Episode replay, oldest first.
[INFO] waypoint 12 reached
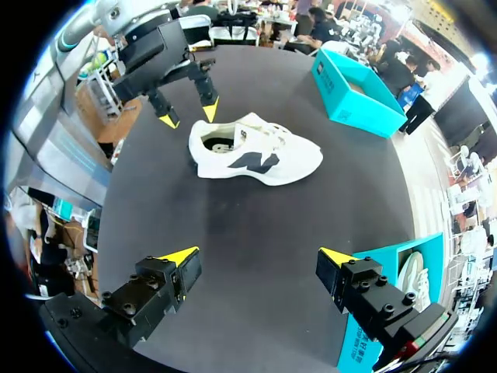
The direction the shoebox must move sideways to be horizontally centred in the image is left.
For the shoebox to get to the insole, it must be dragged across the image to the left.
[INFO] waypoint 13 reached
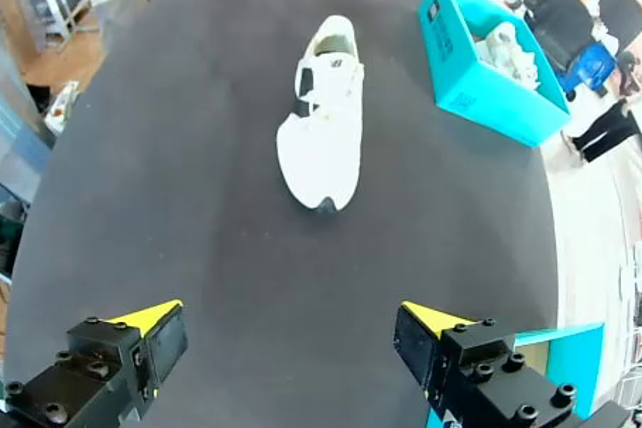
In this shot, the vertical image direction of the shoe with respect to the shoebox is down.
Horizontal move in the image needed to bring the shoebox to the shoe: left.
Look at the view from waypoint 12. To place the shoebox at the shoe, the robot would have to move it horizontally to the left in the image.
